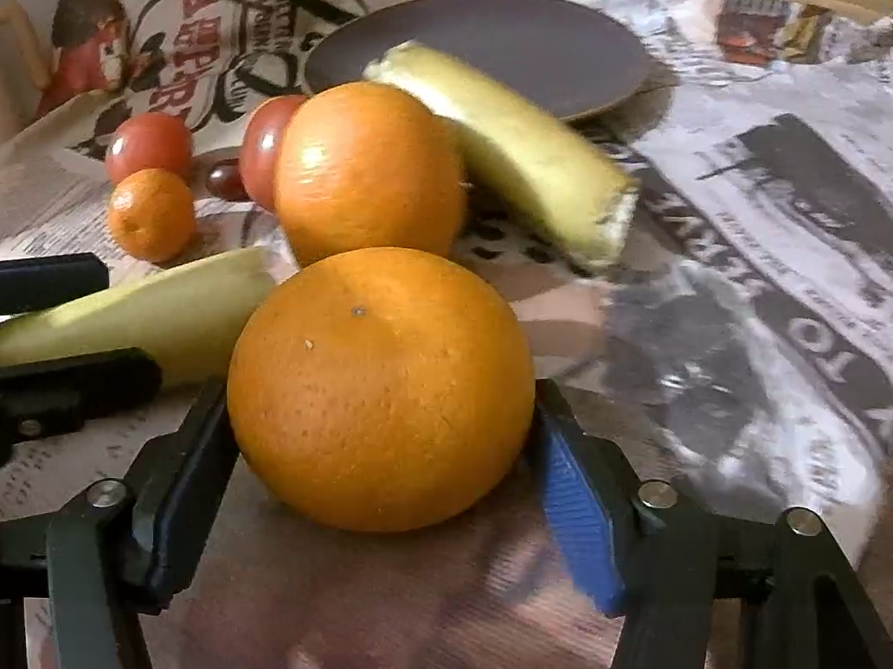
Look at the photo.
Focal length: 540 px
- If I pad the canvas so the newspaper-print cloth at x=813, y=128 ends up centred, which side needs no padding, left or right?
- Left
- Would the part of the newspaper-print cloth at x=813, y=128 be in the half of this photo touching the neighbouring image if the neighbour went on the left?
- No
